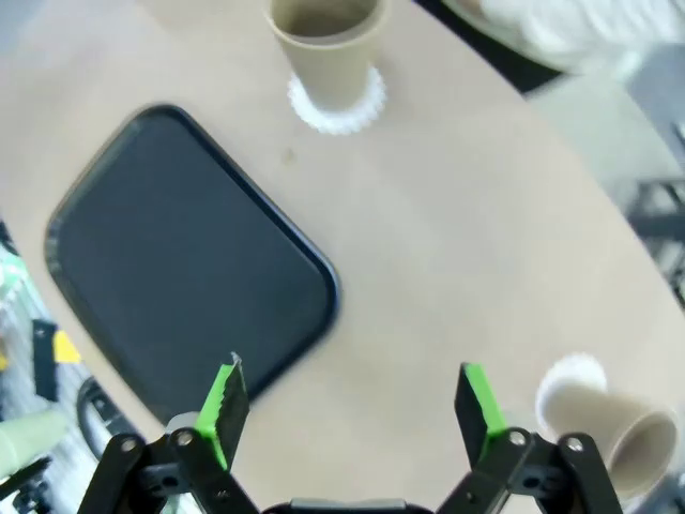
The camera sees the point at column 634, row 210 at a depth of 120.7 cm.
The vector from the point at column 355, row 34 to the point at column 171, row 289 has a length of 30.9 cm.
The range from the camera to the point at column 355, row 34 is 23.5 cm.
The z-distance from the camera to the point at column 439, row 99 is 37.9 cm.
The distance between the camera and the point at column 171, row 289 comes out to 39.1 cm.
